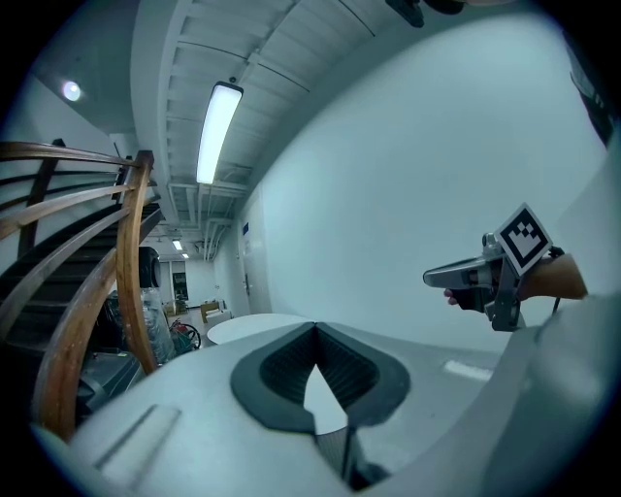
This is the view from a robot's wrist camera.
Q: distance between the point at [273, 263] and the long lamp located at [217, 132]? Use cm. Just the number.
116.4
In this picture, how far from the camera is the long lamp located at [217, 132]? Use cm. Just the number.
80.5
At what distance from the camera does the point at [274, 220] appear? Use cm. Just the number.
123.9
How much distance separates the camera from the point at [441, 182]? Use cm. Just the number.
38.9
distance camera the point at [436, 234]
Use cm. Just the number.
42.2
Need to know if the point at [343, 258] is further from the camera than the point at [227, 230]. Return a boolean.
False
Distance of the point at [273, 263] from the lens? Use cm. Just the number.
128.4
